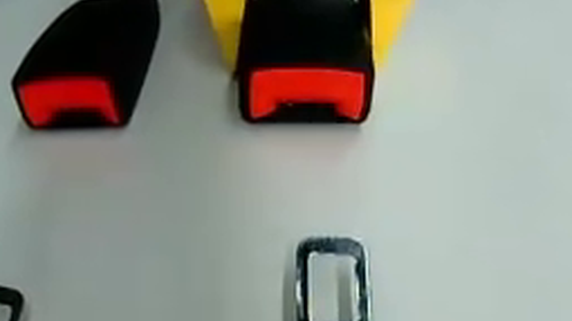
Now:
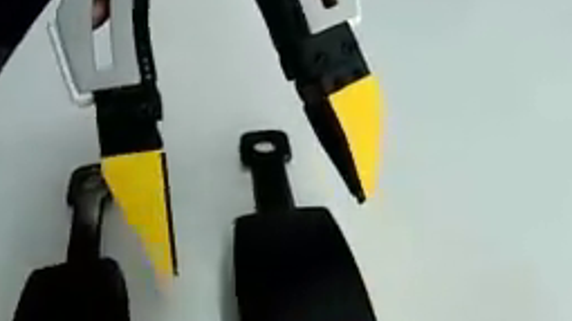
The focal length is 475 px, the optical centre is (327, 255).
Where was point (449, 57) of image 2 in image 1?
out of view
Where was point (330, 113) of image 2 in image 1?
moved
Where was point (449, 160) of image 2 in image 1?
out of view
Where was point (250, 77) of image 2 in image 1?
out of view
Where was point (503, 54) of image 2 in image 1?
out of view
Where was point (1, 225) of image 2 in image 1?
out of view
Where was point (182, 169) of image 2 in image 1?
out of view
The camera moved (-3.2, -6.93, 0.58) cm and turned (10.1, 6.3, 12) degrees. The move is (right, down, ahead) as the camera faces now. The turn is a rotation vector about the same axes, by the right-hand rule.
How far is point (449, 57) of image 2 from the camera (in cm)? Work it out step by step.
In image 1: out of view, so can't triangulate
Depth by eye ≈ 34.7 cm
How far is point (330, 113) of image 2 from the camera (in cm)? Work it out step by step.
In image 1: it moved, so can't triangulate
Depth by eye ≈ 16.9 cm
